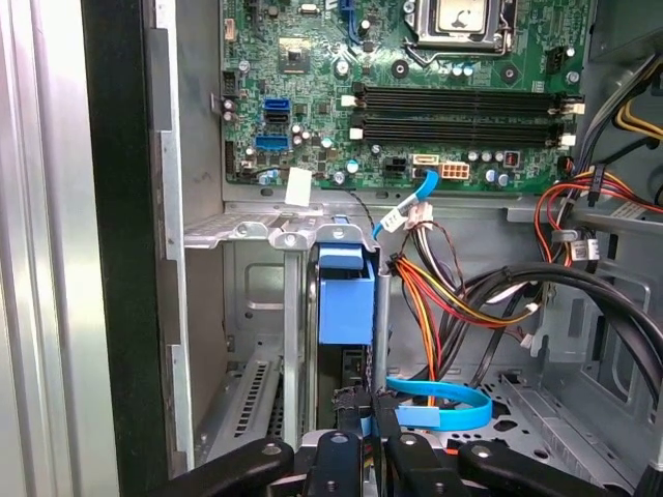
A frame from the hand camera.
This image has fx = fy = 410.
Q1. Please tell me the depth of the disk at x=346, y=300 as seen from the camera. Report lengths in inches. Answer in JSON.
A1. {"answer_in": 6.4}

Q2. Range to the spot at pixel x=322, y=297 (inches)? Answer in JSON.
A2. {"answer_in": 6.3}

Q3. Please tell me the depth of the spot at pixel x=357, y=288 as seen from the camera. Report lengths in inches. Answer in JSON.
A3. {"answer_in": 6.4}

Q4. How distant is the disk at x=346, y=300 from the motherboard at x=414, y=93 (inches)? Answer in JSON.
A4. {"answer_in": 7.2}

Q5. Give me the depth of the motherboard at x=414, y=93. Report lengths in inches. Answer in JSON.
A5. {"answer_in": 11.0}

Q6. In this picture, how far from the camera is the spot at pixel x=460, y=243 (inches)? Answer in JSON.
A6. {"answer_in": 12.4}

Q7. Camera-to-spot at pixel x=186, y=58 range (inches)? Answer in JSON.
A7. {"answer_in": 8.7}

